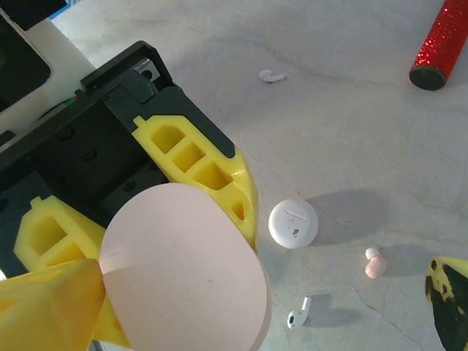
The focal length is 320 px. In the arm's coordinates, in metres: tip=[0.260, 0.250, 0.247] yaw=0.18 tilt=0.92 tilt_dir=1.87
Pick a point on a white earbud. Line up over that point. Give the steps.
White earbud: at (297, 318)
Spot straight below the gripper: (264, 276)
Gap right in the picture: about -0.008 m, after correcting for the viewing angle (in raw pixels, the point is right of the landing spot)
Gap up in the picture: about -0.015 m
Picture right, in the arm's axes = (cos(yaw), sin(yaw)) = (cos(0.18), sin(0.18)) = (0.984, 0.179)
Picture up, in the arm's axes = (-sin(yaw), cos(yaw)) = (-0.179, 0.984)
Move = gap right * picture right + gap up * picture up = -0.008 * (0.984, 0.179) + (-0.015) * (-0.179, 0.984) = (-0.005, -0.016) m
New position = tip + move = (0.260, 0.250) + (-0.005, -0.016) = (0.255, 0.234) m
Distance to move = sqrt((-0.005)^2 + (-0.016)^2) = 0.017 m
Already lined up (within 0.02 m)? 0.017 < 0.02, so yes
